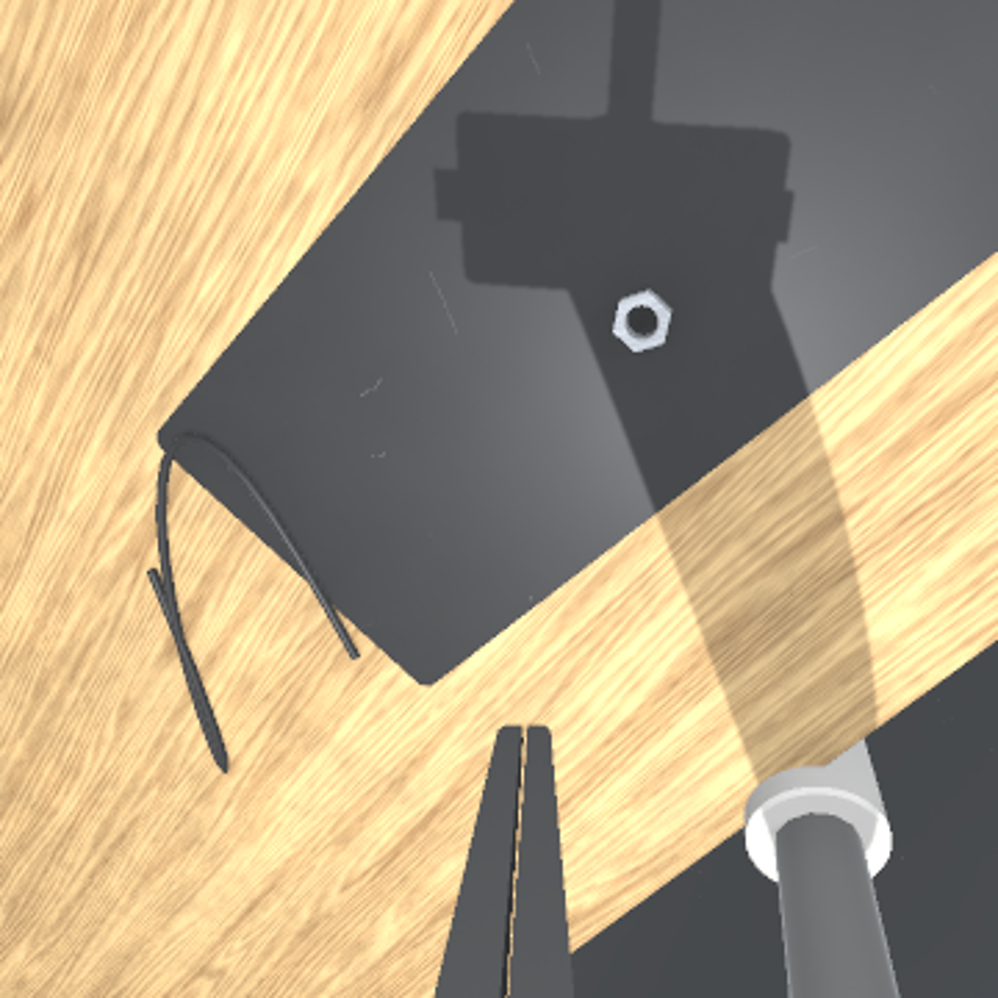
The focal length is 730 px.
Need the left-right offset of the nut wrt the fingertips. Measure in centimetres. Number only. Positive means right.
3.1
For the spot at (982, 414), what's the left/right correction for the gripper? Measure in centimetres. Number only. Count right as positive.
20.7
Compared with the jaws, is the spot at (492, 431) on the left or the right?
left
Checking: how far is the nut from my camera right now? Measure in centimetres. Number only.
36.4
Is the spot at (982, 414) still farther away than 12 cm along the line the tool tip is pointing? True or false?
True
